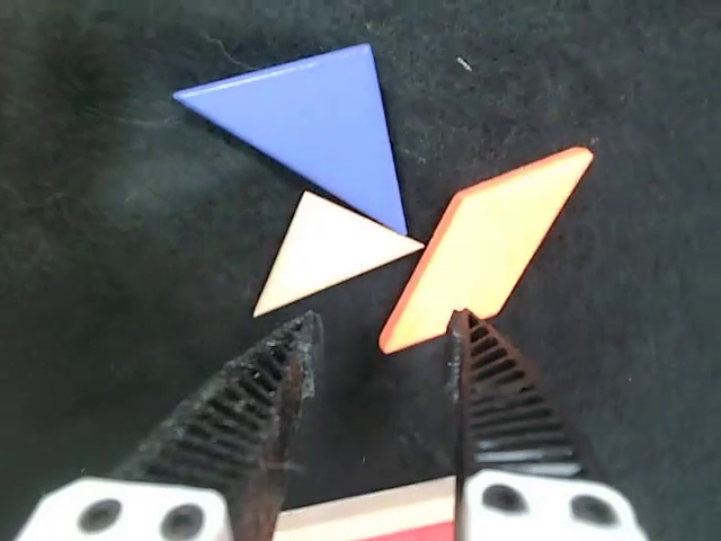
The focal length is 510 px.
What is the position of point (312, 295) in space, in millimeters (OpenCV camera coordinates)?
(-12, 10, 150)

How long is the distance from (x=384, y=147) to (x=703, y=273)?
113mm

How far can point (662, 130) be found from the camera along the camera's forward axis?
0.485ft

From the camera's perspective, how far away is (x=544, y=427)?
0.090 meters

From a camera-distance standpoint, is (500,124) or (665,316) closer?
(500,124)

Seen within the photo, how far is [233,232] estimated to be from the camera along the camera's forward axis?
142 millimetres

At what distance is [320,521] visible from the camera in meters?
0.175

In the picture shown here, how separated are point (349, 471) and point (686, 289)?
12.5 cm

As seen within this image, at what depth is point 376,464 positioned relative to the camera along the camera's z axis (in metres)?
0.171

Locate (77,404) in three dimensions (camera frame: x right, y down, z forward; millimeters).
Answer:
(-83, 42, 154)

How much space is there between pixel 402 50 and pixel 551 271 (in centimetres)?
7.8

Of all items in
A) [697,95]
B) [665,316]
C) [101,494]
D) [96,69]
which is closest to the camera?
[101,494]

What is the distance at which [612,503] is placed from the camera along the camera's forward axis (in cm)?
7.4

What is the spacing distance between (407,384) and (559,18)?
0.113 metres

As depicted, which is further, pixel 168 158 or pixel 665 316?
pixel 665 316

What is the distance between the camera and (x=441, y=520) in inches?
7.02

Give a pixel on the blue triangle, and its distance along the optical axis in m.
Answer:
(316, 118), 0.128 m

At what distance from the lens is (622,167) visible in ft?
0.491
